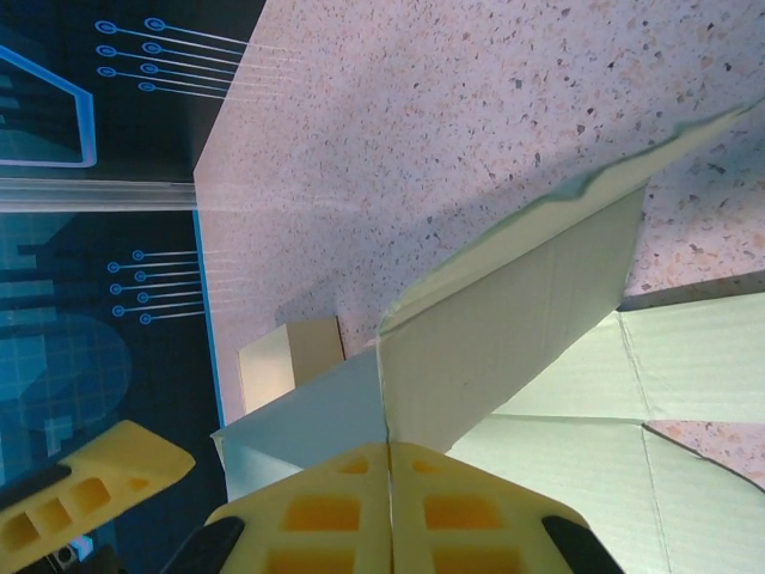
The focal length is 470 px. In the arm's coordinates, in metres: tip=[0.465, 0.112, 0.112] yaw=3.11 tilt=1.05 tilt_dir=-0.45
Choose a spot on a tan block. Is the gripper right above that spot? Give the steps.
Tan block: pixel (292, 353)
Spot straight below the gripper: (661, 383)
Offset right in the image ≈ -0.227 m
Offset up in the image ≈ -0.029 m (measured parallel to the ground, though from here the point appears above the landing spot)
Image right, in the arm's axes = (cos(yaw), sin(yaw)) = (cos(3.11), sin(3.11)) = (-1.000, 0.032)
Image up, in the arm's axes = (-sin(yaw), cos(yaw)) = (-0.032, -1.000)
Move = offset right · image right + offset up · image up = -0.227 · (-1.000, 0.032) + (-0.029) · (-0.032, -1.000) = (0.228, 0.022) m
Target = tip + move = (0.465, 0.112) + (0.228, 0.022) = (0.693, 0.134) m
Distance to move = √(0.228² + 0.022²) = 0.229 m
Lined up (within 0.02 m)? 0.229 ≥ 0.02, so no
